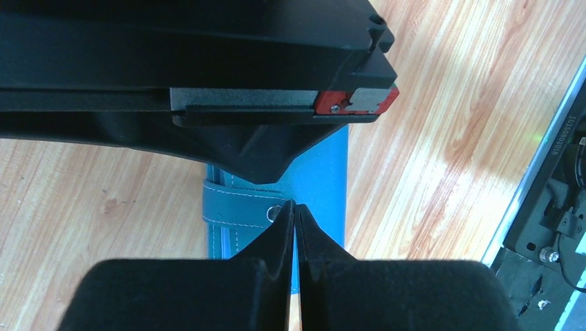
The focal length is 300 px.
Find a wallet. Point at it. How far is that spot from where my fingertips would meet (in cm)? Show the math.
Where the fingertips would meet: pixel (296, 205), depth: about 14.9 cm
Wallet: pixel (240, 203), depth: about 15.3 cm
Ahead = object depth - fingertip depth = 15.3 - 14.9 = 0.4 cm
Right of the fingertips: about -2.9 cm
Down from the fingertips: about 0.0 cm
Straight-line distance = sqrt(ahead^2 + right^2 + down^2) = sqrt(0.4^2 + (-2.9)^2 + 0.0^2) = 2.9 cm
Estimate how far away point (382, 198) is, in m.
0.202
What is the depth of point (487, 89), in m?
0.209
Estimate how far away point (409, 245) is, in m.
0.216
